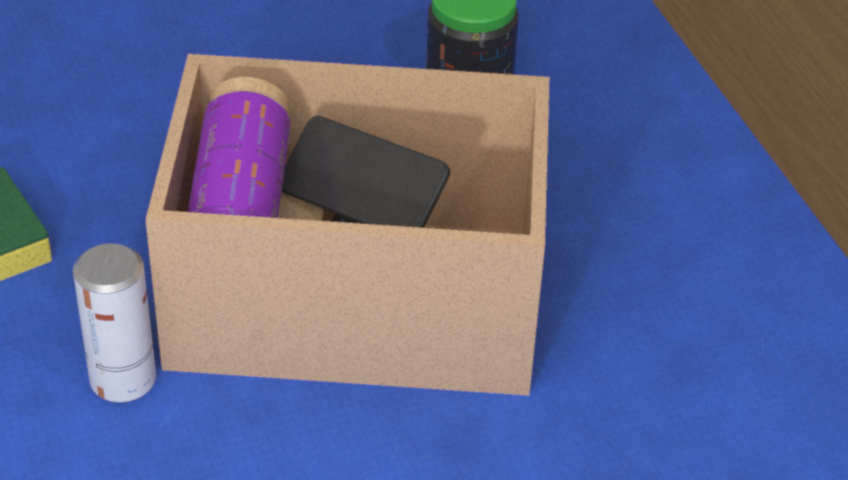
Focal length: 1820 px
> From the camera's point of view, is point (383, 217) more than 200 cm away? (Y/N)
N.
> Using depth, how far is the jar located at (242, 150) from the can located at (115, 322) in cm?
16 cm.
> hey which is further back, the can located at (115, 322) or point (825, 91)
Point (825, 91).
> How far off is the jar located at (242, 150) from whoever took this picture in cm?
141 cm.
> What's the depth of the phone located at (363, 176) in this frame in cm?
145 cm.
